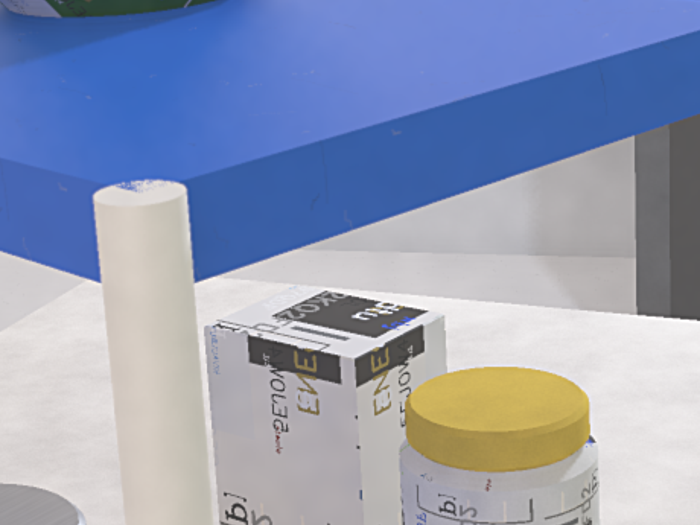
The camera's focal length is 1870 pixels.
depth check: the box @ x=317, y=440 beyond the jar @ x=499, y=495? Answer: Yep
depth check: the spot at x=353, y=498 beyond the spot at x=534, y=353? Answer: Nope
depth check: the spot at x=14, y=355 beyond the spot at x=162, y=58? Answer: Yep
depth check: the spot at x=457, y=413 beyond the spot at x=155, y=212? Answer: Yep
